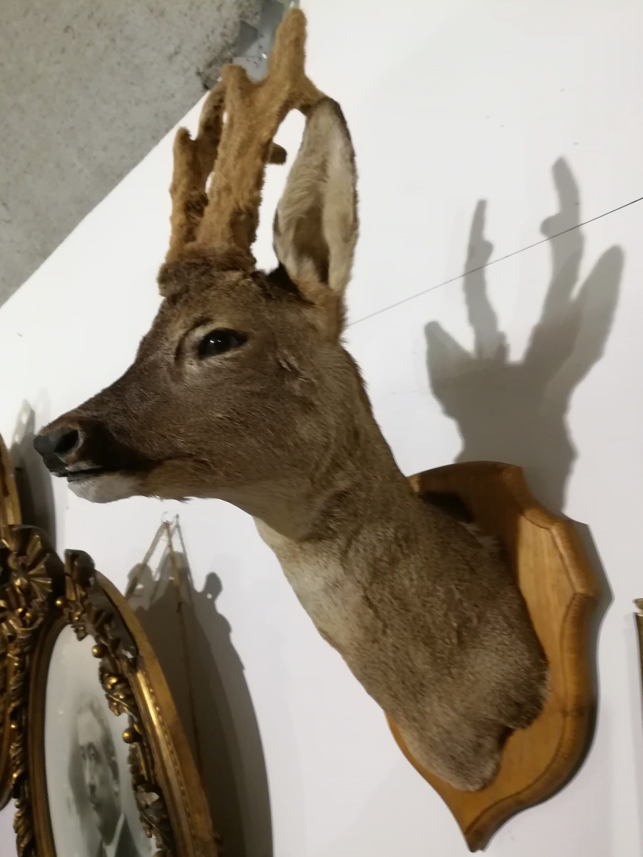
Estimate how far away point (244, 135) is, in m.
0.407
